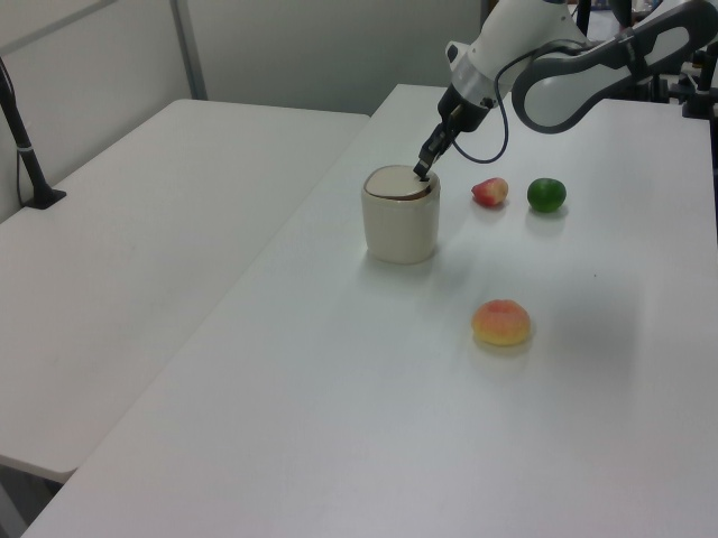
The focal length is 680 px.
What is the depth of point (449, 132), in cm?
107.8
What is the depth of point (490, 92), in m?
1.01
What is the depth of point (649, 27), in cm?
82.8
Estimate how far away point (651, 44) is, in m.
0.83
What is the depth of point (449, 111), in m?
1.06
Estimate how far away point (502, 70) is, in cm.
98.6
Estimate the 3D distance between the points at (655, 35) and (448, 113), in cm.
32.4
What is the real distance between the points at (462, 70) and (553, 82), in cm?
17.4
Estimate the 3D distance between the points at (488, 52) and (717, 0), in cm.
29.2
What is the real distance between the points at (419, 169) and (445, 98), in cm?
14.6
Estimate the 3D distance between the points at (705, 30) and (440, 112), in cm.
38.7
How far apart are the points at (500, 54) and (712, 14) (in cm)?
27.0
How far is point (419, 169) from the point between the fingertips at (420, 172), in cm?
1.7
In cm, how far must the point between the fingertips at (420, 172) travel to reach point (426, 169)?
2.0
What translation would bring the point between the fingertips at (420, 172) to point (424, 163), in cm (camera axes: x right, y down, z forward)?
0.5, -1.1, -2.8
